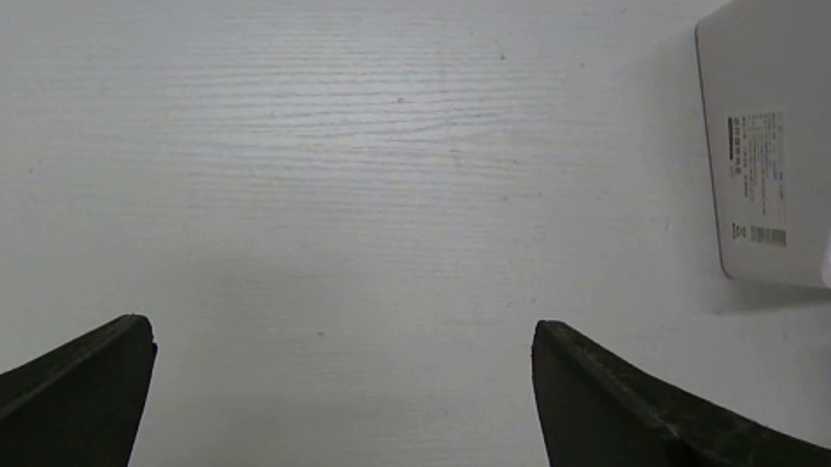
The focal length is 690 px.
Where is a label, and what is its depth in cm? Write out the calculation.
Position in the image: (754, 203)
Edge pixels: (757, 112), (757, 243)
Apparent size = 243 - 112 = 131 px
Real size: about 6.2 cm
Distance from the camera = focal length * real size / apparent size = 690 * 6.2 / 131 = 32.7 cm
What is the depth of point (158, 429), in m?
0.340
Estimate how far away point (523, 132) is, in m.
0.357
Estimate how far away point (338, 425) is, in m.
0.349
